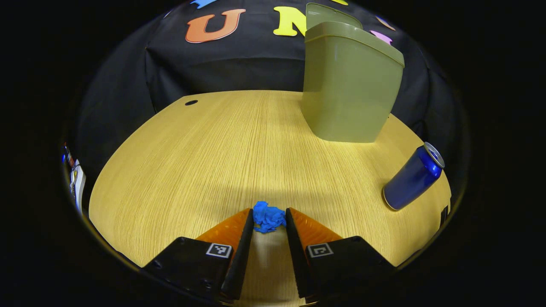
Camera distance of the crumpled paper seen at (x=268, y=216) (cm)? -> 12.6 cm
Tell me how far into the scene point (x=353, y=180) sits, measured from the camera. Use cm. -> 17.2 cm
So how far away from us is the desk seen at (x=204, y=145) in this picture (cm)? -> 21.7 cm
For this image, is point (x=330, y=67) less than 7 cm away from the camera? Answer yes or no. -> no
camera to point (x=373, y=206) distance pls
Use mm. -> 137 mm
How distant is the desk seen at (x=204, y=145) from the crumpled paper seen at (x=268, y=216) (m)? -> 0.172 m
